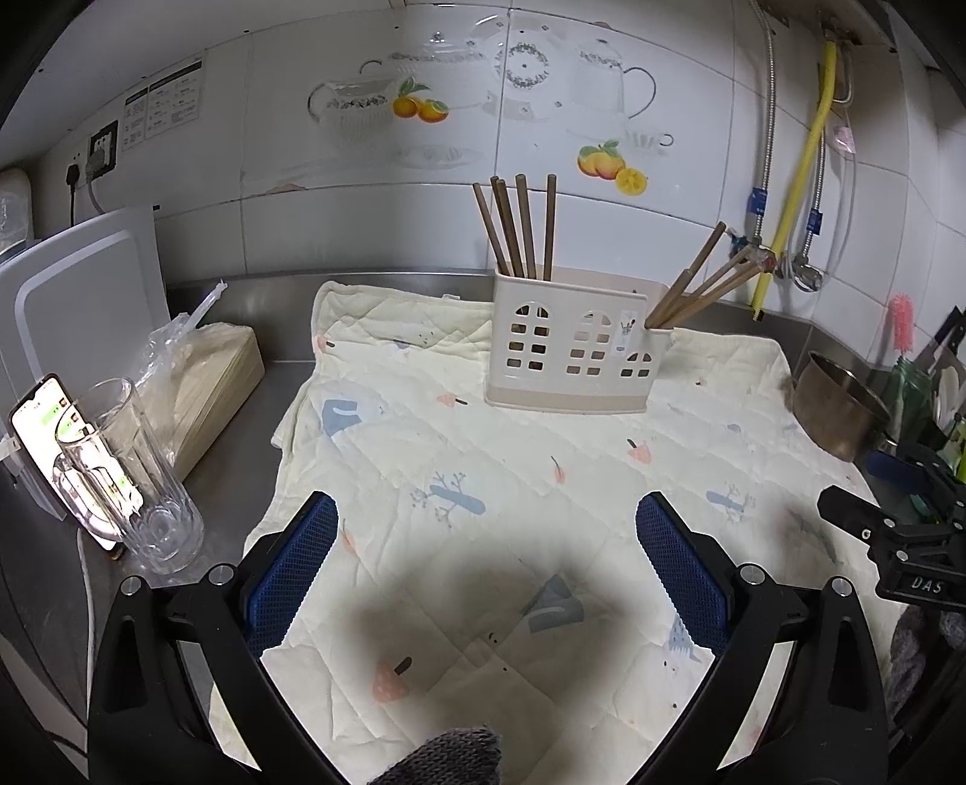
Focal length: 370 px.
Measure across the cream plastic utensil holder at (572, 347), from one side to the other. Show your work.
True span ≈ 15.6 cm
Edge pixels: (574, 412), (586, 271)
Apparent span = √((586 − 574)² + (412 − 271)²) = 142 px
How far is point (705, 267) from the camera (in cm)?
47.5
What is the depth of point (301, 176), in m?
0.363
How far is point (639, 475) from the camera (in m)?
0.329
